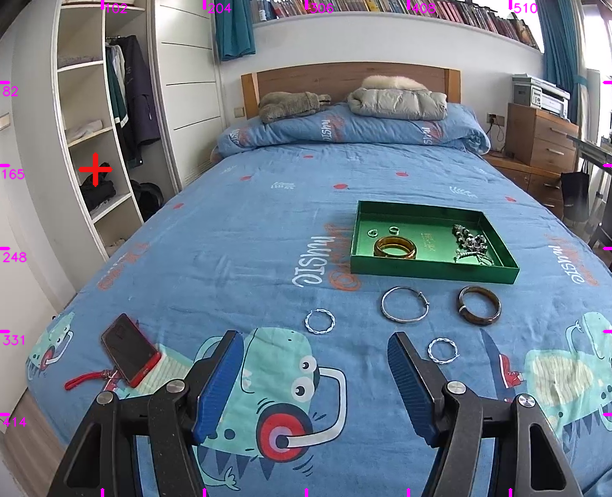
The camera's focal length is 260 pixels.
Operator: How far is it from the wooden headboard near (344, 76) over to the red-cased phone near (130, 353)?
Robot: Roughly 1882 mm.
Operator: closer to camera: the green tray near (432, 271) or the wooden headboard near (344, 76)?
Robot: Closer: the green tray
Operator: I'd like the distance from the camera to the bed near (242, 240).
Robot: I'd say 551 mm.
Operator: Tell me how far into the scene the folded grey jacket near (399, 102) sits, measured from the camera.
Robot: Roughly 1168 mm from the viewpoint.
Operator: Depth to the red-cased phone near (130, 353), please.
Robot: 323 mm.
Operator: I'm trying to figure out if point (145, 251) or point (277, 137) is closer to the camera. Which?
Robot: Point (145, 251) sits closer.
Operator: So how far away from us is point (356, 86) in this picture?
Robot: 1530 mm, roughly.
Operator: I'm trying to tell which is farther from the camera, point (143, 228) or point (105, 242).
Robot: I'd go with point (105, 242).
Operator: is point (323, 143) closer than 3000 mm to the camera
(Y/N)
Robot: Y
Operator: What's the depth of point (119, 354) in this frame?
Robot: Maybe 322 mm.
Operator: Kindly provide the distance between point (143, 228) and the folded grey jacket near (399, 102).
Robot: Around 1314 mm, point to point.
